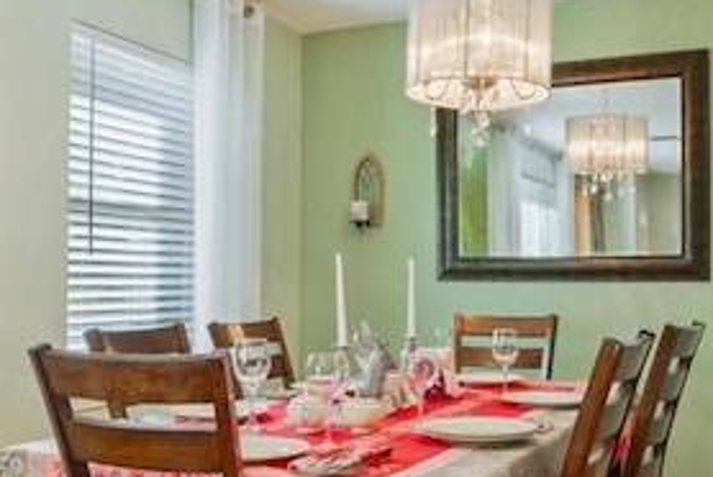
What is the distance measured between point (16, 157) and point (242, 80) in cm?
131

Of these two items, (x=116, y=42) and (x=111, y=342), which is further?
(x=116, y=42)

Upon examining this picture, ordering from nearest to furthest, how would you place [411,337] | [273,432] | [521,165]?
[273,432] → [411,337] → [521,165]

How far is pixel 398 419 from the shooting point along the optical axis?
2228 mm

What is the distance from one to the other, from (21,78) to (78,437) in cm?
180

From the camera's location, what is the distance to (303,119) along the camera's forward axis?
4760 mm

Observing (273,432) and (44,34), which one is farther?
(44,34)

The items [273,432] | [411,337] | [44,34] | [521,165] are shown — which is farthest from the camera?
[521,165]

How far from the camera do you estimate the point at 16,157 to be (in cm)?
303

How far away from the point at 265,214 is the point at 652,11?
6.53 ft

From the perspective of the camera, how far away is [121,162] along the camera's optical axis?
142 inches

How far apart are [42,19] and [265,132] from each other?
1486mm

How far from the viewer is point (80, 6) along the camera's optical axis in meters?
3.34

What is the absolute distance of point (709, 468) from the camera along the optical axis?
3833mm

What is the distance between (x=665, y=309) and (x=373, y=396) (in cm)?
210

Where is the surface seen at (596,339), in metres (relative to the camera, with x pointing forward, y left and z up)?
(4.08, -1.07, -0.46)

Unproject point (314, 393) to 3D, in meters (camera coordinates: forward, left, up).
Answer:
(2.30, 0.11, -0.39)

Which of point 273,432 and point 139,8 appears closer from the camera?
point 273,432

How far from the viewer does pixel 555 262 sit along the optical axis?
4.15m

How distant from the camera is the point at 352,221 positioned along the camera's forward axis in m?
4.61

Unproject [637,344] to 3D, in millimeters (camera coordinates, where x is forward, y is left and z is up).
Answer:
(2018, -620, -237)

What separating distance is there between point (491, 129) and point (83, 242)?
197 cm

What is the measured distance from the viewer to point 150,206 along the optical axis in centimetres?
375
